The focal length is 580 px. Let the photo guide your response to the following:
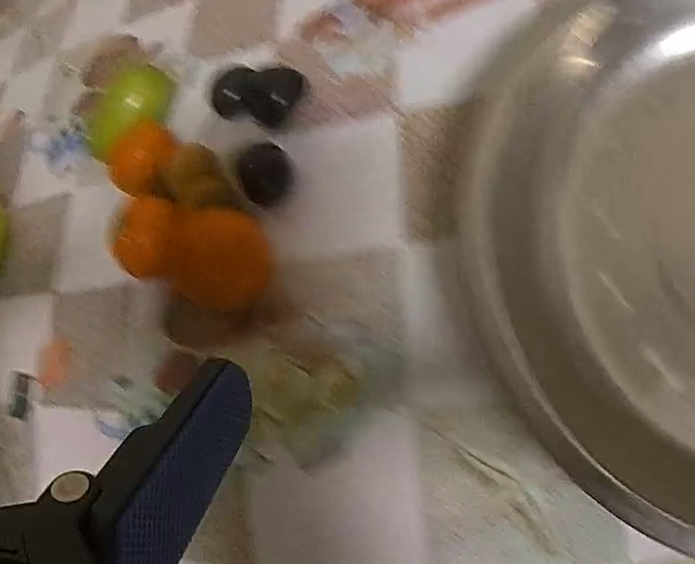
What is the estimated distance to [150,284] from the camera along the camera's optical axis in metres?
0.262

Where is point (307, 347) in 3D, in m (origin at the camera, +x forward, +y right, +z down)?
(0.219, -0.016, 0.025)

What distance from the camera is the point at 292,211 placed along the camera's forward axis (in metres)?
0.243

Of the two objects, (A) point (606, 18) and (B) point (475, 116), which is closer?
(A) point (606, 18)

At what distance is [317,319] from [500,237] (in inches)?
3.15

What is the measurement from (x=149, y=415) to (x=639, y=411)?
0.193 m

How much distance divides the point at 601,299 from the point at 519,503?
0.074m

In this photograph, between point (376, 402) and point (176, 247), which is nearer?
point (376, 402)

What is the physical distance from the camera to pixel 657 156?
0.611 ft

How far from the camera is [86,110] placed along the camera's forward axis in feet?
1.088

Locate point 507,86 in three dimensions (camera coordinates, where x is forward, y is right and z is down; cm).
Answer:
(18.5, 5.4, -6.7)

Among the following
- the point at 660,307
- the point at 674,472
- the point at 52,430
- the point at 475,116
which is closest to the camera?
the point at 674,472

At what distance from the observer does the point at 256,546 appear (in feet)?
0.666

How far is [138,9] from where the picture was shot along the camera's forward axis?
1.138 feet

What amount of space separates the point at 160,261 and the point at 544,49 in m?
0.176

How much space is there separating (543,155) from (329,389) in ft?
0.375

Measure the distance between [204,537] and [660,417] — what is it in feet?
0.576

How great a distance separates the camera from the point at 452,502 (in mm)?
181

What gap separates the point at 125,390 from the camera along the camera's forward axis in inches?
9.74

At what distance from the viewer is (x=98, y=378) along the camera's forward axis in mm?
257

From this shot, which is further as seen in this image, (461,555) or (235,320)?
(235,320)

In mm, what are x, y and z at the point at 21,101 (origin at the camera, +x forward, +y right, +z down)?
(374, -257, -121)

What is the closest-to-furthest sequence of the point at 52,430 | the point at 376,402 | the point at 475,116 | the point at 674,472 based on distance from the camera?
the point at 674,472 < the point at 376,402 < the point at 475,116 < the point at 52,430
